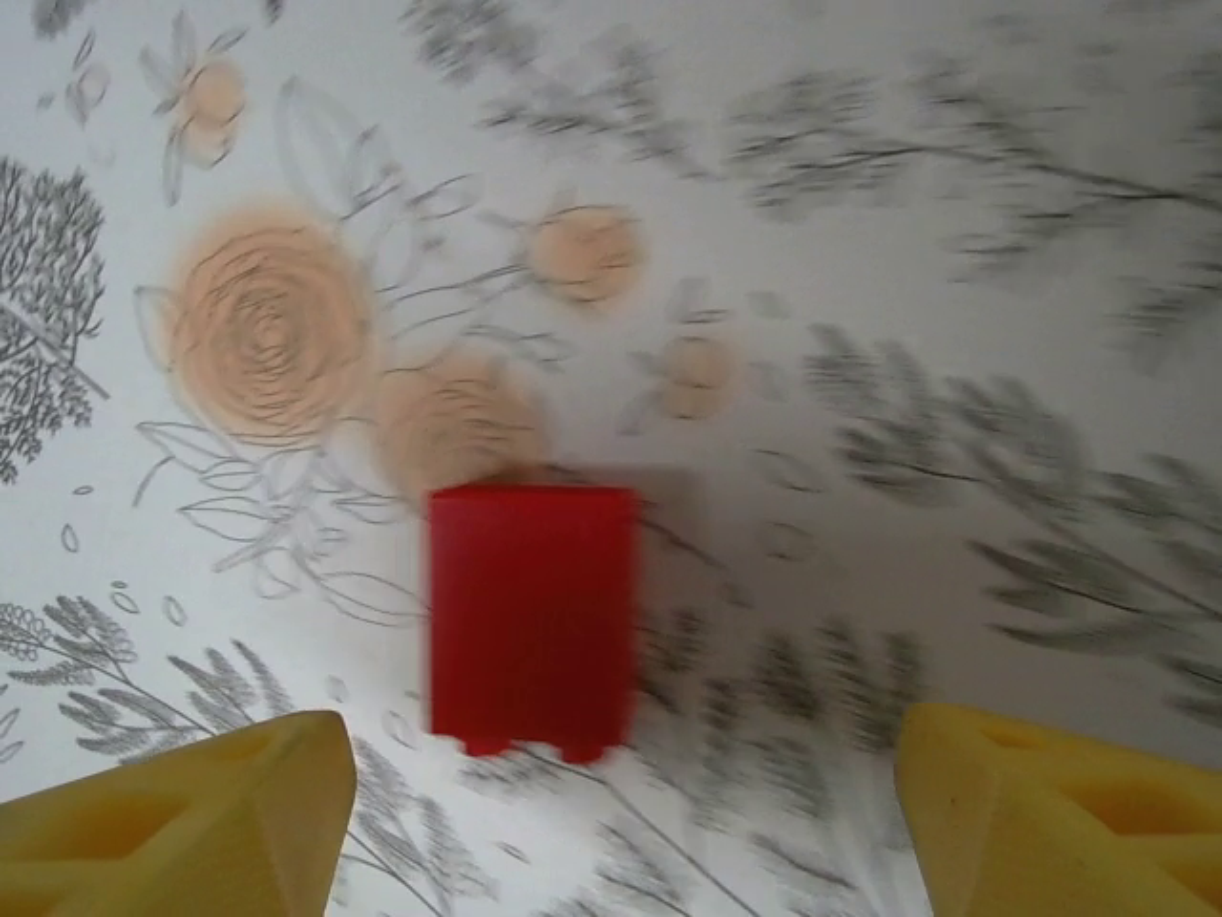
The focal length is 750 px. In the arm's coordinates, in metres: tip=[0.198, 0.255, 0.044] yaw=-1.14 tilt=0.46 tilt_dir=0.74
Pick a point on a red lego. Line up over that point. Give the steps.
Red lego: pixel (531, 562)
Going straight down, the gripper lands at: (641, 698)
Gap right in the image ~ -0.015 m
Gap up in the image ~ 0.020 m
Image right, in the arm's axes = (cos(yaw), sin(yaw)) = (cos(-1.14), sin(-1.14)) = (0.418, -0.909)
Image up, in the arm's axes = (-sin(yaw), cos(yaw)) = (0.909, 0.418)
Move = gap right * image right + gap up * image up = -0.015 * (0.418, -0.909) + 0.020 * (0.909, 0.418) = (0.012, 0.022) m
New position = tip + move = (0.198, 0.255) + (0.012, 0.022) = (0.210, 0.277) m
Length of the move = sqrt(0.012**2 + 0.022**2) = 0.025 m
Lined up before the move (within 0.02 m)? 0.025 >= 0.02, so no
